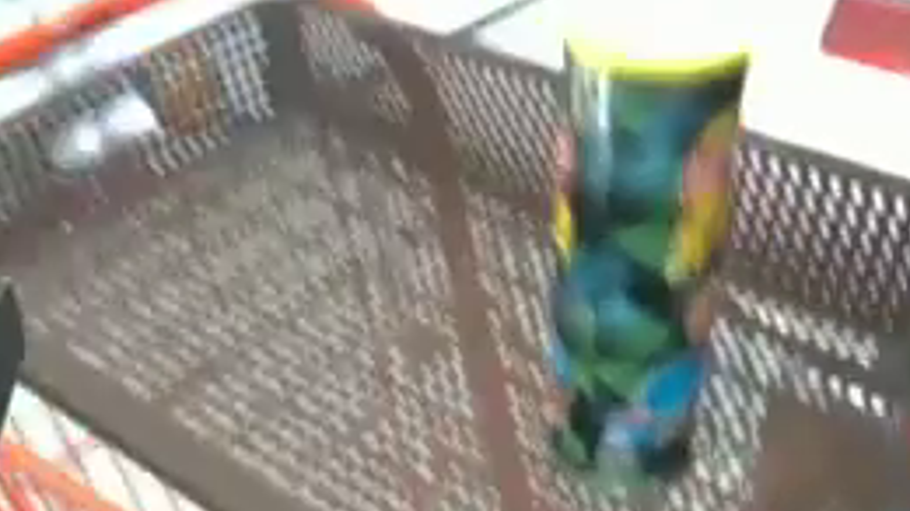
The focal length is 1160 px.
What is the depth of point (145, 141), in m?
0.72
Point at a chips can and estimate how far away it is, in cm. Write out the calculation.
Pixel: (635, 253)
Edge pixels: (559, 258), (709, 269)
Apparent size = √((709 - 559)² + (269 - 258)²) = 150 px
Physical size ≈ 5.6 cm
Distance = focal length × physical size / apparent size = 1160 × 5.6 / 150 = 43.3 cm
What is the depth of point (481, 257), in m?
0.64
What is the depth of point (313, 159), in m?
0.71
